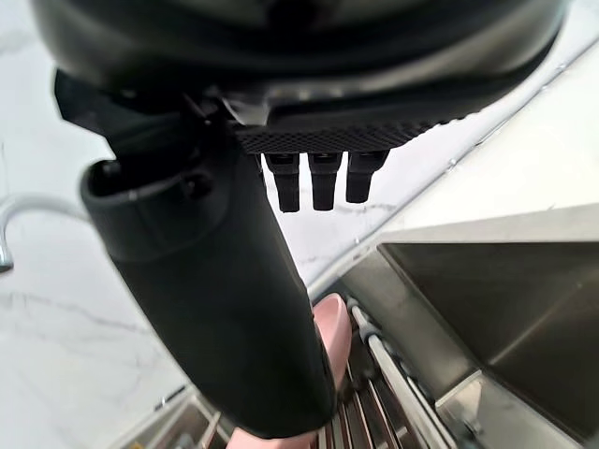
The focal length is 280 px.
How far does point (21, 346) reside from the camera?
51.9 centimetres

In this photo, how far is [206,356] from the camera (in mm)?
64

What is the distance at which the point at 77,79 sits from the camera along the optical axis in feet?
0.156

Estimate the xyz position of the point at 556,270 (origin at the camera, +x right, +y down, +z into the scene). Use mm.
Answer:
(118, 20, 129)

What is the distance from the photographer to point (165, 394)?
1.673ft

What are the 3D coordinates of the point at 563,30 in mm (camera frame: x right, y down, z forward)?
(466, -353, 483)

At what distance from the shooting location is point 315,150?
3.20 inches

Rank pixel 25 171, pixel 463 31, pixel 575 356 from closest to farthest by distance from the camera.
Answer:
1. pixel 463 31
2. pixel 575 356
3. pixel 25 171

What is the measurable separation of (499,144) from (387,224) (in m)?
0.212

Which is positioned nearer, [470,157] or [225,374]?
[225,374]

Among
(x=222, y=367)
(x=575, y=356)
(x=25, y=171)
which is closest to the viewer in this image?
(x=222, y=367)

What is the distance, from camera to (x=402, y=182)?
50.4 cm

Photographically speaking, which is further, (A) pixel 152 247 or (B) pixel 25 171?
(B) pixel 25 171

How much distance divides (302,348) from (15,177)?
610mm

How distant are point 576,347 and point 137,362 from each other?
0.604 m

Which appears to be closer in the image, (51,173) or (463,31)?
(463,31)

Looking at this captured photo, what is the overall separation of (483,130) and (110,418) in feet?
2.798

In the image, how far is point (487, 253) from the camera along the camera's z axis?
15.6 cm

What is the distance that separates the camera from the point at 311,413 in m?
0.086

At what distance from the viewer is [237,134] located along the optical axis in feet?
0.202

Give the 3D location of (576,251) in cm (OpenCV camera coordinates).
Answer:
(11.1, 0.9, 11.3)

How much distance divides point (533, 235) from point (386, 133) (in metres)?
0.104

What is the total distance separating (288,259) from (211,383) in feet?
0.115
